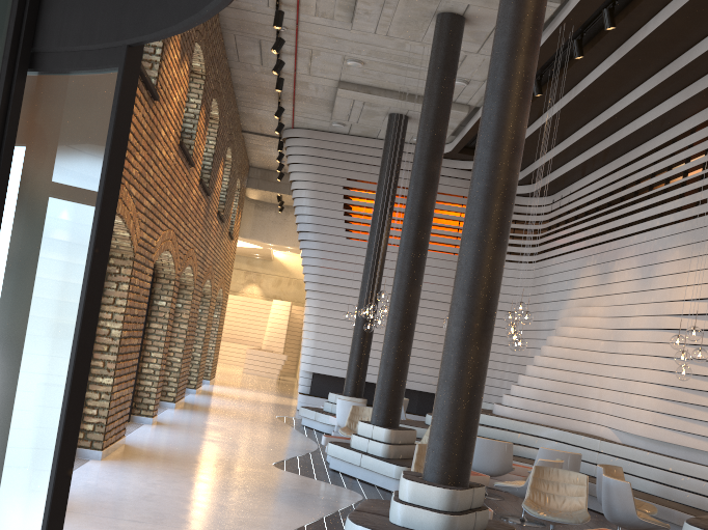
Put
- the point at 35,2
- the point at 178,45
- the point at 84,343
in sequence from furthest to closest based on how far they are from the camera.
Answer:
the point at 178,45 > the point at 35,2 > the point at 84,343

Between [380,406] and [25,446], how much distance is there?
876 cm

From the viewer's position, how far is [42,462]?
278cm

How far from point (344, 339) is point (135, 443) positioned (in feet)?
30.0

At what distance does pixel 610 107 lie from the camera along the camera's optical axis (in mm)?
13709

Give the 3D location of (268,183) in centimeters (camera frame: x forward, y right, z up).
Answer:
(2616, -242, 230)

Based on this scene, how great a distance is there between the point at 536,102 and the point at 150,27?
12.7 meters

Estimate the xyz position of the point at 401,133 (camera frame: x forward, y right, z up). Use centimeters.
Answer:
(1714, 88, 242)

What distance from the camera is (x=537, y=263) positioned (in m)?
18.7

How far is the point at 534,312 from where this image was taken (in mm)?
18156

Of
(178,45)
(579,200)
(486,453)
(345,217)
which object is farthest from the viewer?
(345,217)

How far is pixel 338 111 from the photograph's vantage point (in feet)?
58.2

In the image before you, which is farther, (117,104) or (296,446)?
(296,446)

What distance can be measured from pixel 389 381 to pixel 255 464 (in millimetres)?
1963

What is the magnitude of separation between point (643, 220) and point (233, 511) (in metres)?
8.07

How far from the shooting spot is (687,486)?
36.2 ft

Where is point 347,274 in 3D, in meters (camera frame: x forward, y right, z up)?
(20.15, -0.15, -0.21)

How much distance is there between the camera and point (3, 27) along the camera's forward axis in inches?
117

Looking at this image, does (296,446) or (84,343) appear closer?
(84,343)

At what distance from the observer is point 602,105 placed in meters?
13.8

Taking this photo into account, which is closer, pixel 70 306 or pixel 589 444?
pixel 70 306

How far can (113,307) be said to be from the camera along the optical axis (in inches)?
387

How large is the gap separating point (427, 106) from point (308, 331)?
9510 mm
